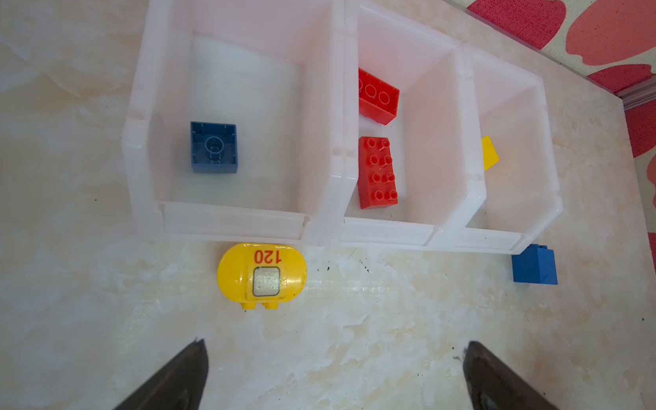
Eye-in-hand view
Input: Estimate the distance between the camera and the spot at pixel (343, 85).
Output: 187 mm
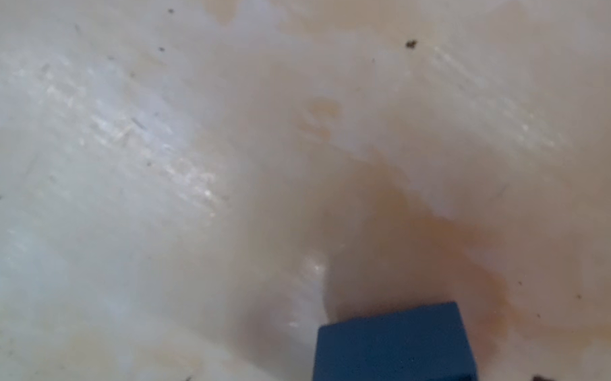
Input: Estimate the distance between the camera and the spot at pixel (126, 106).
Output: 96 mm
